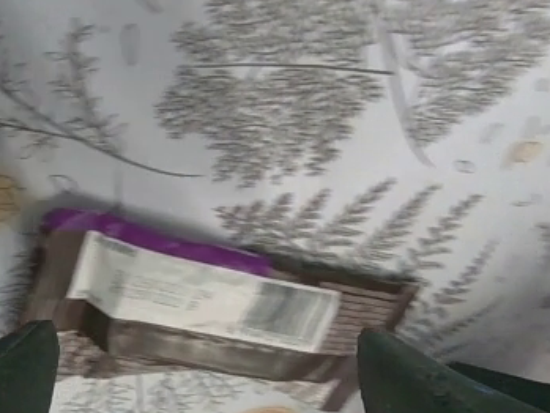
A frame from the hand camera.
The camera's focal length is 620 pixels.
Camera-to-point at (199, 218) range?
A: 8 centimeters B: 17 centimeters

B

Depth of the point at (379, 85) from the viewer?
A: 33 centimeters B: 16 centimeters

B

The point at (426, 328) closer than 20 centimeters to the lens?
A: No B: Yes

A

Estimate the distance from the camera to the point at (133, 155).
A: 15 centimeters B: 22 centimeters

A

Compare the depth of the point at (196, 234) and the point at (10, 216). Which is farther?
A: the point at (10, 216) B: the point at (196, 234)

B

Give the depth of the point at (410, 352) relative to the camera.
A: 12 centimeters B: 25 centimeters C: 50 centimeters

A

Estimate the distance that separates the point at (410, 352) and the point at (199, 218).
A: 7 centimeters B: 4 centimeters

A

